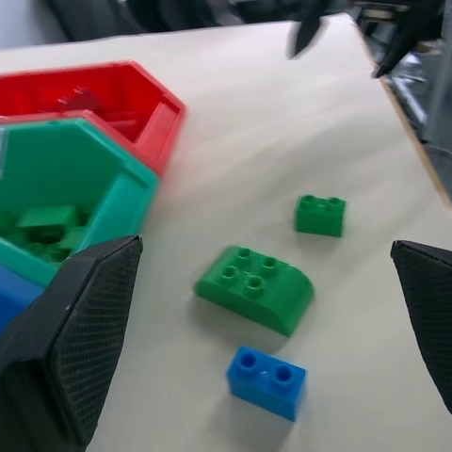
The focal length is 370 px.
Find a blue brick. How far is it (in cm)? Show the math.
Pixel: (266, 379)
Opposite edges: (230, 366), (301, 396)
Apparent size = √((301 - 230)² + (396 - 366)²) = 77 px
Physical size ≈ 3.2 cm
Depth = focal length × physical size / apparent size = 370 × 3.2 / 77 = 15.4 cm
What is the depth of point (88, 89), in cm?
35.8
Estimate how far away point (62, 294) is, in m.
0.066
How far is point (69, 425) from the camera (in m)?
0.063
